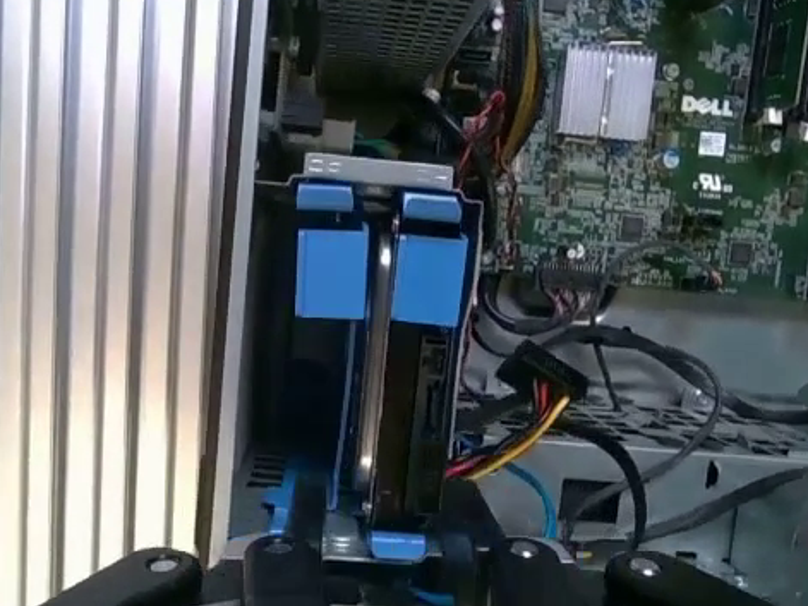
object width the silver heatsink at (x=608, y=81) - 4.6 cm
